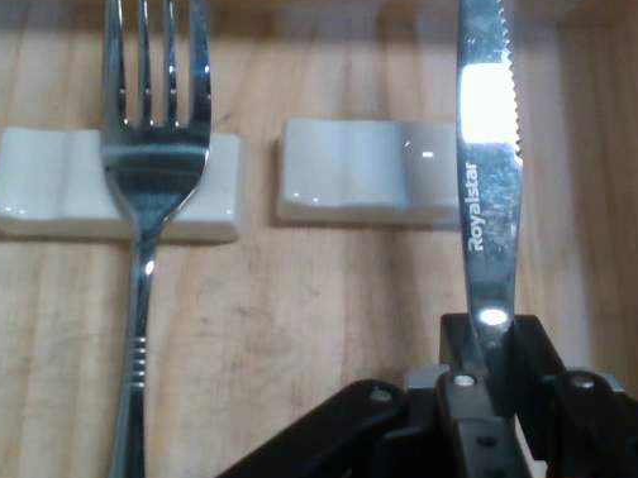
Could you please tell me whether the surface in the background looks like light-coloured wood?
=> Yes, the surface looks like light-coloured wood.
Would you say the knife seen at (485, 158) sits under 10 centimetres away from the camera?
=> No
Is the spot at (14, 12) nearer the camera than the spot at (636, 431), or is it the reverse?
=> The spot at (636, 431)
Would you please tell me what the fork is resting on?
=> The fork is resting on a glossy white block with a wavy top.
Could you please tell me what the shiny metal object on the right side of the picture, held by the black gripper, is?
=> It is a knife with a serrated edge.
